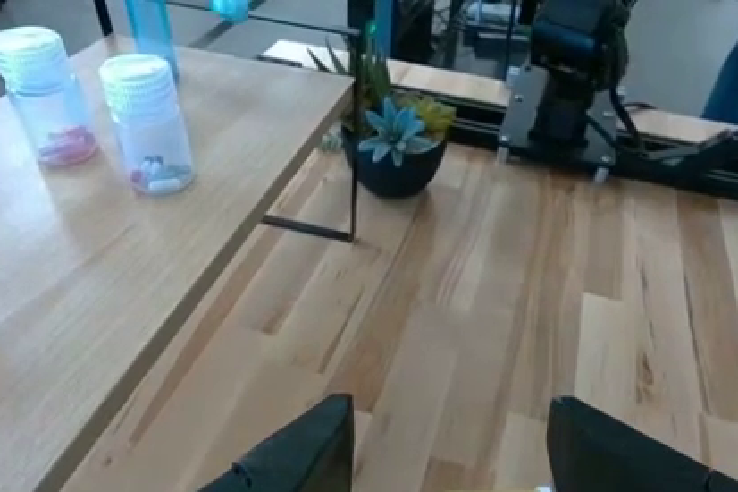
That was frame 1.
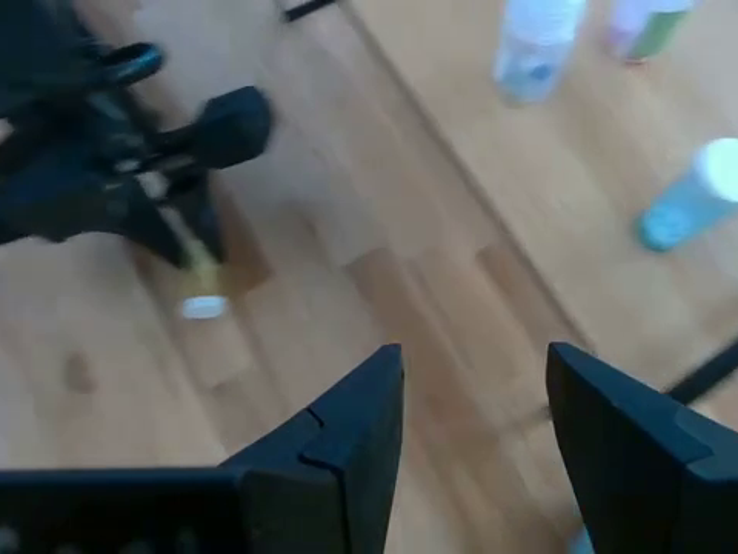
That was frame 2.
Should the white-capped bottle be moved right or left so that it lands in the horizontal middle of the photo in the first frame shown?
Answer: right
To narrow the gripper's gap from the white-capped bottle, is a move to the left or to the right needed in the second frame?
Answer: right
